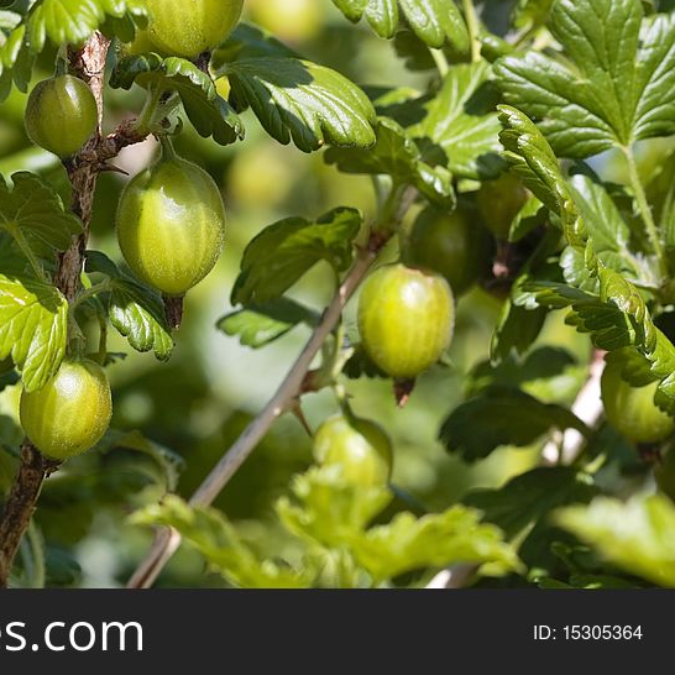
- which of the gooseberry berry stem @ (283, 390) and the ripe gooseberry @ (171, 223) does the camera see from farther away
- The gooseberry berry stem.
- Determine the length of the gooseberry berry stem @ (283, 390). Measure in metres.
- 0.080 metres.
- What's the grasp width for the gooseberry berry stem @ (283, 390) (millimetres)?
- 4 millimetres.
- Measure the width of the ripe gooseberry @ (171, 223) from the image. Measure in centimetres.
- 1.5 centimetres.
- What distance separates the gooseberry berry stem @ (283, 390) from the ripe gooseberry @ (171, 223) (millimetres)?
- 74 millimetres.
